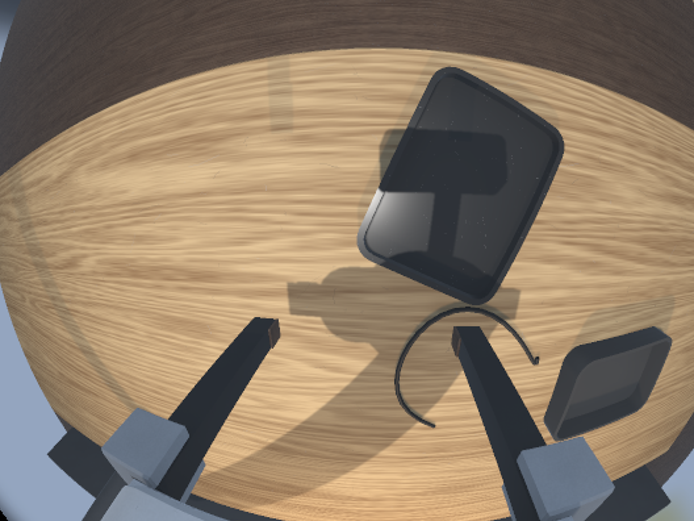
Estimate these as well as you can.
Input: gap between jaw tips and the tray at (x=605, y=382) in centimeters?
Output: 32.9 centimeters
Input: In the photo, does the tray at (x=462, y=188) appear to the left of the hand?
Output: no
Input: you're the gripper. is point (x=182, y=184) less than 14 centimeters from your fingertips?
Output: no
